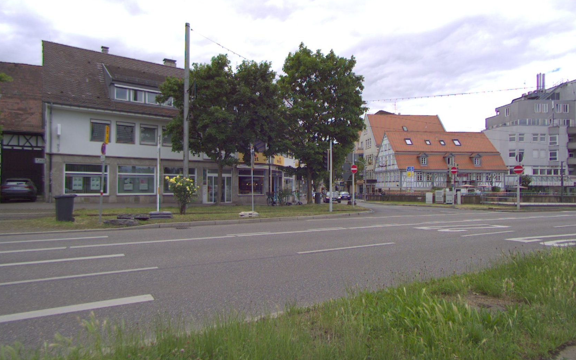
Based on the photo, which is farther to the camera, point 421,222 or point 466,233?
point 421,222

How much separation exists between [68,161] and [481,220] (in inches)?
968

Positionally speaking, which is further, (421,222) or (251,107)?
(251,107)

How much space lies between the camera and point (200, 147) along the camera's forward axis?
24.8 meters

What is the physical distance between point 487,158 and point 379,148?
57.5 feet

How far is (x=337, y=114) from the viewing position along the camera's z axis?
24.1m

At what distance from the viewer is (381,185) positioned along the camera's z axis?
64311 mm

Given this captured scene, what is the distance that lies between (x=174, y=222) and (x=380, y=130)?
218 ft

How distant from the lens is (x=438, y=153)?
5890 cm

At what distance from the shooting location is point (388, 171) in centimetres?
6118

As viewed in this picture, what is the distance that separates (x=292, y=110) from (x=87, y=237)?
16.3m

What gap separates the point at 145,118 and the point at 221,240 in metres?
20.1

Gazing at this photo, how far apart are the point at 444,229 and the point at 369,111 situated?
224 feet

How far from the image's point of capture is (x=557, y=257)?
473cm

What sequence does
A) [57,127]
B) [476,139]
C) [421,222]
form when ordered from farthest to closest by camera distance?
1. [476,139]
2. [57,127]
3. [421,222]

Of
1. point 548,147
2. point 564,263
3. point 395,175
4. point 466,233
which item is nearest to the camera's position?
point 564,263

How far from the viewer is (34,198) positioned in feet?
74.5

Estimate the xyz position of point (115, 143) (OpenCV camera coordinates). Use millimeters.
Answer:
(-12485, -2534, 24101)

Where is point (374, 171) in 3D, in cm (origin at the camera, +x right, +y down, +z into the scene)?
(1692, -165, 6793)

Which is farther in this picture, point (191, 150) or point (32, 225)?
point (191, 150)

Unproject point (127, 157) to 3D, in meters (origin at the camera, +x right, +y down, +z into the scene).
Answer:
(-11.80, -1.60, 24.65)

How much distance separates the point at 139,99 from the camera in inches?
997

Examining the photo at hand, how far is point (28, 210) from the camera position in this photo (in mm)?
16801
